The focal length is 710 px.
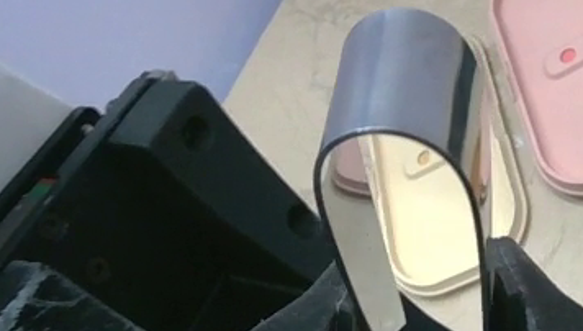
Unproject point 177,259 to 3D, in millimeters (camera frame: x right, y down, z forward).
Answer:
(-25, 22, 175)

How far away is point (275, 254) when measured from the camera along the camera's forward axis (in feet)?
0.548

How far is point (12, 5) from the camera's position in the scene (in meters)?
0.610

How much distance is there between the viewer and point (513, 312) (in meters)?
0.101

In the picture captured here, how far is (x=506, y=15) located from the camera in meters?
0.463

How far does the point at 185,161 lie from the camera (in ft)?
0.522

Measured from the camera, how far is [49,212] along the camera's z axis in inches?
5.94

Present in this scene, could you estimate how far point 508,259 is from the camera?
0.411 feet

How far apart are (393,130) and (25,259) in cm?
9.7

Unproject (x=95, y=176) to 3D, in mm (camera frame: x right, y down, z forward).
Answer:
(-39, 2, 158)

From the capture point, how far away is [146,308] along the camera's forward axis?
0.169m

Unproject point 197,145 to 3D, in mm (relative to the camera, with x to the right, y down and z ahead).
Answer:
(-20, -5, 163)

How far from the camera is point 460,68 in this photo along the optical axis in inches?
3.11

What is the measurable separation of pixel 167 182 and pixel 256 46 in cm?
54.0
